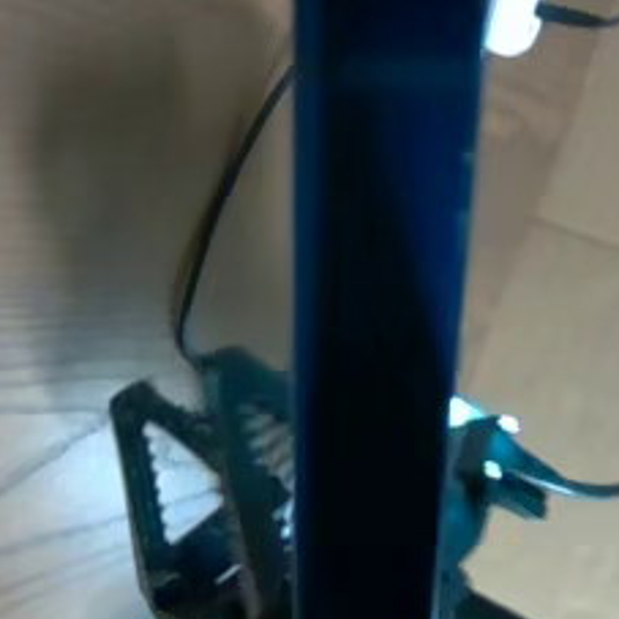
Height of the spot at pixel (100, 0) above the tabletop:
0.0 cm
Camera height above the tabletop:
22.3 cm
